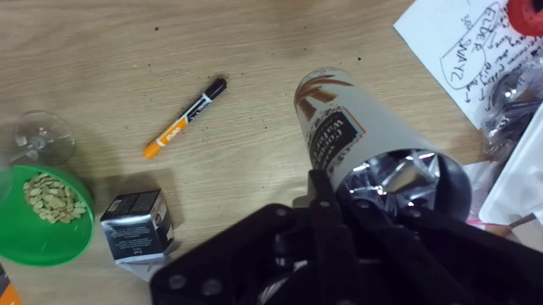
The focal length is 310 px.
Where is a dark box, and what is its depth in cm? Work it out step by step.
Pixel: (136, 221)
Opposite edges: (129, 193), (144, 260)
Size in pixels = √((144 - 129)² + (260 - 193)²) = 69 px
Real size ≈ 9.8 cm
Depth = focal length × real size / size in pixels = 310 × 9.8 / 69 = 44.0 cm
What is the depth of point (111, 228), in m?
0.419
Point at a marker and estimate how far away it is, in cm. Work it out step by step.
Pixel: (217, 87)
Opposite edges: (145, 157), (224, 80)
Size in pixels = √((224 - 145)² + (157 - 80)²) = 110 px
Real size ≈ 15.5 cm
Depth = focal length × real size / size in pixels = 310 × 15.5 / 110 = 43.7 cm
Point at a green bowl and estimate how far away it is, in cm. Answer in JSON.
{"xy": [40, 244], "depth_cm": 45.5}
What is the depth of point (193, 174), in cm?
46.6
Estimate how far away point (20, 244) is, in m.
0.443
